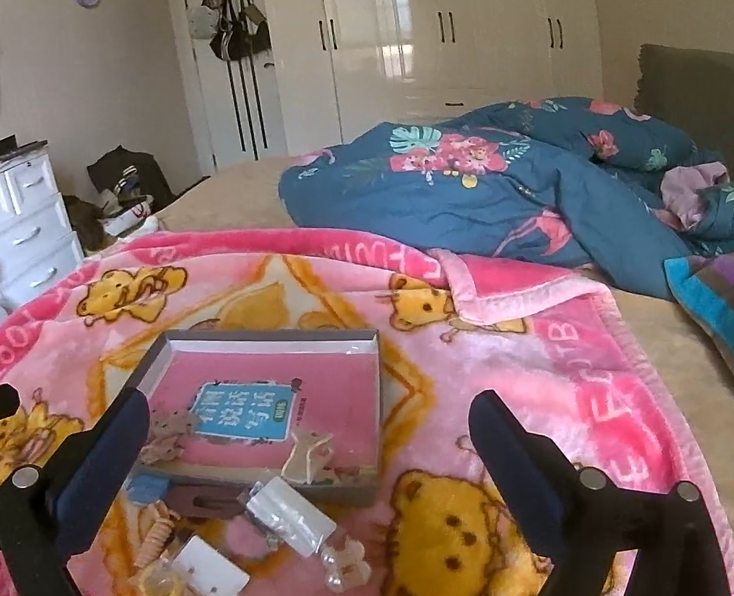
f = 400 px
Tell me the distance from the camera to the white earring card @ (210, 574). (in mm) A rough figure will do. Say it as you would aloud.
=> two hundred fifty-one millimetres
Find the depth of the cream bow clip @ (308, 456). (in mm) A rough figure will do. Say it as you would aloud.
=> three hundred thirty-seven millimetres
The white earring card @ (210, 574) from the cream bow clip @ (308, 456), distance? (in mm) A rough figure will do. Say it as you would aloud.
=> one hundred forty-one millimetres
How do point (421, 331) and point (311, 454) compare, which is closer to the camera?
=> point (311, 454)
Determine whether point (517, 157) is positioned at a distance of less than 400 millimetres from the camera. Yes or no?
=> no
